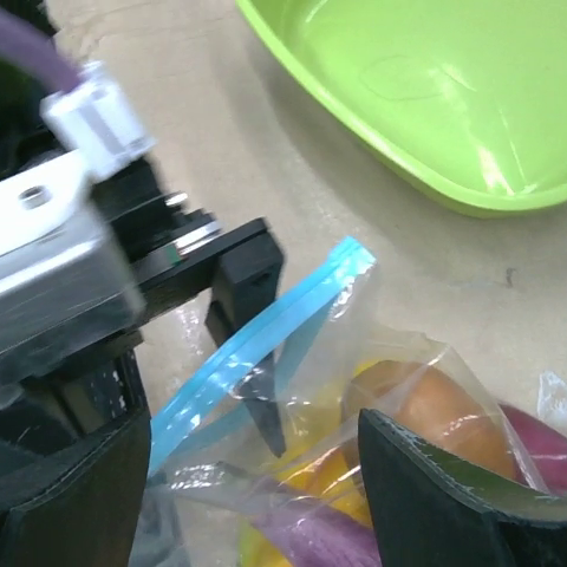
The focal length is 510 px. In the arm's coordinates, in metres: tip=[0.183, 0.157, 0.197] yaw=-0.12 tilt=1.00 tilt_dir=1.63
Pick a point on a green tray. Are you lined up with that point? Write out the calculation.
Green tray: at (507, 95)
Going straight down, the gripper lands at: (332, 415)
Offset right in the image ≈ 0.126 m
Offset up in the image ≈ 0.210 m
Image right, in the arm's axes = (cos(yaw), sin(yaw)) = (cos(-0.12), sin(-0.12)) = (0.993, -0.120)
Image up, in the arm's axes = (-sin(yaw), cos(yaw)) = (0.120, 0.993)
Move = offset right × image right + offset up × image up = 0.126 × (0.993, -0.120) + 0.210 × (0.120, 0.993) = (0.150, 0.193) m
Target = tip + move = (0.183, 0.157) + (0.150, 0.193) = (0.333, 0.350) m
Distance to move = √(0.150² + 0.193²) = 0.244 m
Lined up (within 0.02 m)? 0.244 ≥ 0.02, so no
